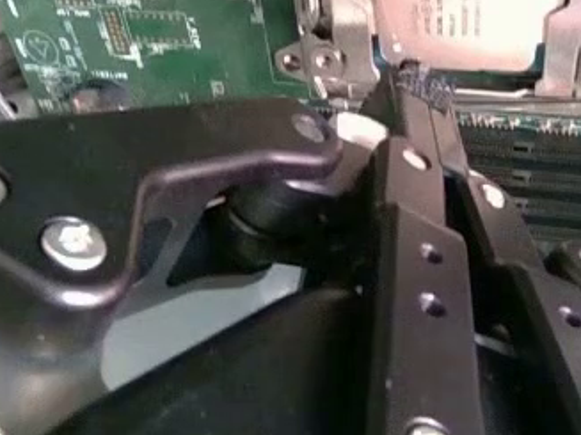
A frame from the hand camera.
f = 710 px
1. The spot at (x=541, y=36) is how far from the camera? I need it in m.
0.158 m
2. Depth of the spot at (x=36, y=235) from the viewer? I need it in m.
0.073 m
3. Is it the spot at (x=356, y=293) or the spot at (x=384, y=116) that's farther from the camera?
The spot at (x=384, y=116)
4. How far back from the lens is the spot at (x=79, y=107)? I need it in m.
0.228 m
